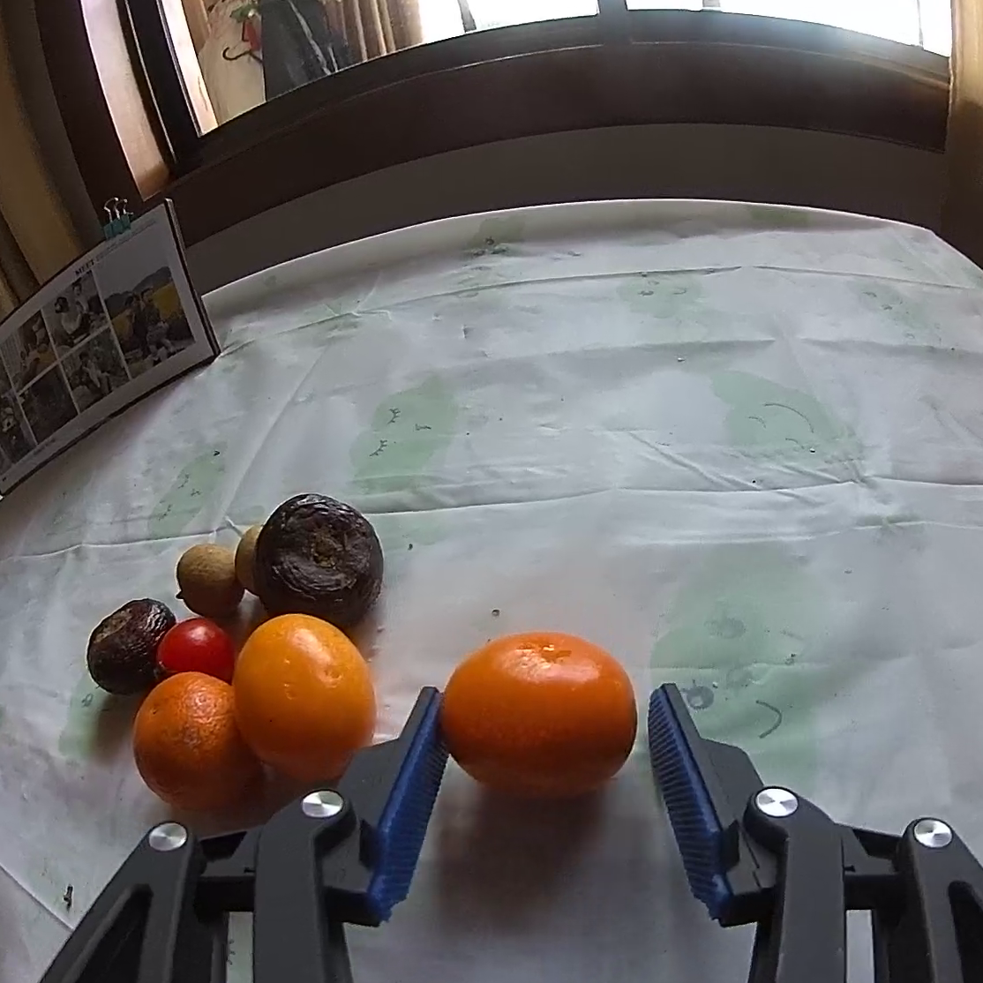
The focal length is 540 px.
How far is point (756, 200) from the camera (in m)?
0.534
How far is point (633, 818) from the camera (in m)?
0.112
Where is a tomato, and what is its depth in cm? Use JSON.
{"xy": [198, 648], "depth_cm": 14.0}
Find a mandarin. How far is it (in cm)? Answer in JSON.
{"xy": [539, 712], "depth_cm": 10.2}
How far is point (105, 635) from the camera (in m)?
0.146
